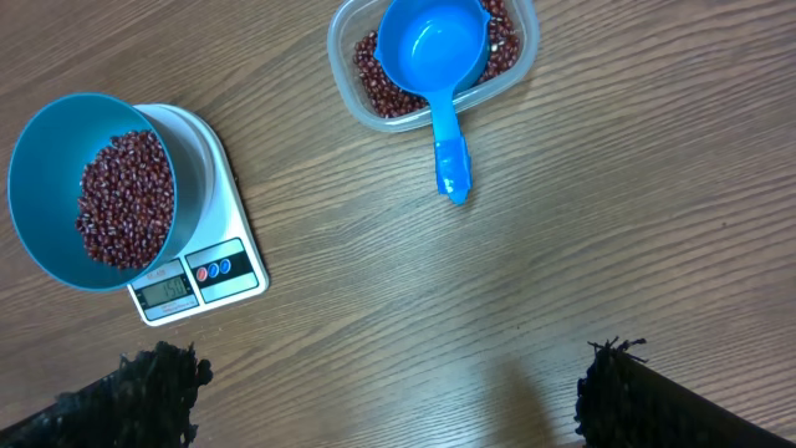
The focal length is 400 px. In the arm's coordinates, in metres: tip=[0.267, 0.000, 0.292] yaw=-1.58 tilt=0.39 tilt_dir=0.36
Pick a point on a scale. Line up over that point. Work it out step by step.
Scale: pixel (204, 269)
Spot straight below the gripper: (441, 239)
Gap right in the picture ≈ -0.243 m
Gap up in the picture ≈ -0.036 m
Picture right, in the arm's axes = (cos(yaw), sin(yaw)) = (cos(-1.58), sin(-1.58)) = (-0.009, -1.000)
Picture up, in the arm's axes = (-sin(yaw), cos(yaw)) = (1.000, -0.009)
Move = gap right * picture right + gap up * picture up = -0.243 * (-0.009, -1.000) + (-0.036) * (1.000, -0.009) = (-0.034, 0.243) m
Goal = tip + move = (0.267, 0.000) + (-0.034, 0.243) = (0.233, 0.243) m
Distance to move = sqrt((-0.034)^2 + 0.243^2) = 0.245 m
Lined up to begin with (within 0.02 m)? 0.245 >= 0.02, so no
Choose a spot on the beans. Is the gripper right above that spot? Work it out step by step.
Beans: pixel (124, 198)
Spot straight below the gripper: (441, 239)
Gap right in the picture ≈ -0.303 m
Gap up in the picture ≈ 0.037 m
Picture right, in the arm's axes = (cos(yaw), sin(yaw)) = (cos(-1.58), sin(-1.58)) = (-0.009, -1.000)
Picture up, in the arm's axes = (-sin(yaw), cos(yaw)) = (1.000, -0.009)
Move = gap right * picture right + gap up * picture up = -0.303 * (-0.009, -1.000) + 0.037 * (1.000, -0.009) = (0.040, 0.303) m
Goal = tip + move = (0.267, 0.000) + (0.040, 0.303) = (0.307, 0.303) m
Distance to move = sqrt(0.040^2 + 0.303^2) = 0.306 m
Lined up (within 0.02 m)? 0.306 >= 0.02, so no
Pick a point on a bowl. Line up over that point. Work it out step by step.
Bowl: pixel (36, 198)
Spot straight below the gripper: (441, 239)
Gap right in the picture ≈ -0.366 m
Gap up in the picture ≈ 0.037 m
Picture right, in the arm's axes = (cos(yaw), sin(yaw)) = (cos(-1.58), sin(-1.58)) = (-0.009, -1.000)
Picture up, in the arm's axes = (-sin(yaw), cos(yaw)) = (1.000, -0.009)
Move = gap right * picture right + gap up * picture up = -0.366 * (-0.009, -1.000) + 0.037 * (1.000, -0.009) = (0.040, 0.366) m
Goal = tip + move = (0.267, 0.000) + (0.040, 0.366) = (0.307, 0.366) m
Distance to move = sqrt(0.040^2 + 0.366^2) = 0.368 m
Lined up to begin with (within 0.02 m)? 0.368 >= 0.02, so no
